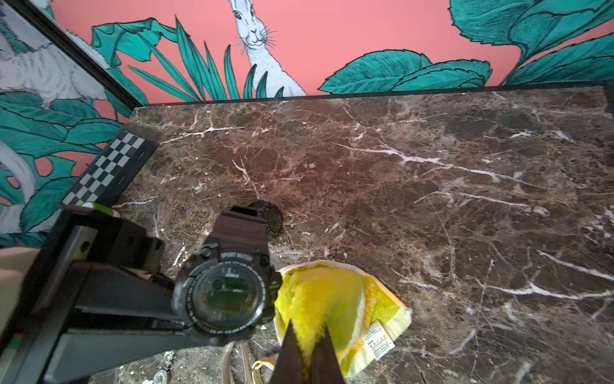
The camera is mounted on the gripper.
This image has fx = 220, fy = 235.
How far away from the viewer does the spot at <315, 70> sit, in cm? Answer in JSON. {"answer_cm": 48.6}
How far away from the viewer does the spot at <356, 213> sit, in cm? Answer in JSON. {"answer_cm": 36.6}
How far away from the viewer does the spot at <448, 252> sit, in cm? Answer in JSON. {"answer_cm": 30.7}
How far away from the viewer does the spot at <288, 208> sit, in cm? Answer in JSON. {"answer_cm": 40.4}
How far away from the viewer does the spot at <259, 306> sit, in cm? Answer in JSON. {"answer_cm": 10.9}
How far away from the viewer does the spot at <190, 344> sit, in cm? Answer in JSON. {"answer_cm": 11.1}
